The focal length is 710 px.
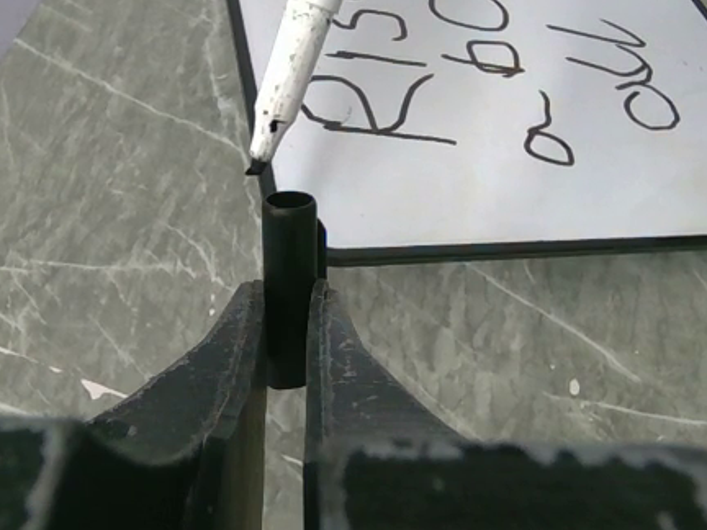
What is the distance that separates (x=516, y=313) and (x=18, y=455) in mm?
390

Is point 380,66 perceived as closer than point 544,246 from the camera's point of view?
No

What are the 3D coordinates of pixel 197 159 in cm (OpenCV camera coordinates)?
(-11.9, -8.0, 52.8)

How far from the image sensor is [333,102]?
0.299 metres

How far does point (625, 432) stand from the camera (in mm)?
368

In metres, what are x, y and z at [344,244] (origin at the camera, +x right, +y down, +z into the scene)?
(-0.003, -0.008, 0.260)

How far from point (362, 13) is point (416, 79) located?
4.7 centimetres

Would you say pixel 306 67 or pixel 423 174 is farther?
pixel 423 174

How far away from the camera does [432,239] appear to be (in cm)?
27.2

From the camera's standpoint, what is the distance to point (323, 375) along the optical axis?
9.6cm

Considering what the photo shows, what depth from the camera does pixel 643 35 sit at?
0.397 meters

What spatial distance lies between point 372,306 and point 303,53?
32.1 centimetres

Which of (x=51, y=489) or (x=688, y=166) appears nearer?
(x=51, y=489)

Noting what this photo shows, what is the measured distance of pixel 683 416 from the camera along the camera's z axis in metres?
0.364

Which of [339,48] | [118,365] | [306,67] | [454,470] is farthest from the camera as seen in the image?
[118,365]

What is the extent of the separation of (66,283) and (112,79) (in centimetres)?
19.7

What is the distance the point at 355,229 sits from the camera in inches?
10.43

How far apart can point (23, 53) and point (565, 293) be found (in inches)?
21.30

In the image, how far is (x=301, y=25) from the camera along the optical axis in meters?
0.119

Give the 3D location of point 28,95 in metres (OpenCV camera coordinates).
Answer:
(-0.293, -0.153, 0.616)

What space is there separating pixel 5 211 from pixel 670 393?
1.617 ft

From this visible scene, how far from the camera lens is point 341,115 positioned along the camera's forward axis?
0.296 m

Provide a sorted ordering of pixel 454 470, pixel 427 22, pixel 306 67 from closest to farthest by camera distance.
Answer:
pixel 454 470, pixel 306 67, pixel 427 22
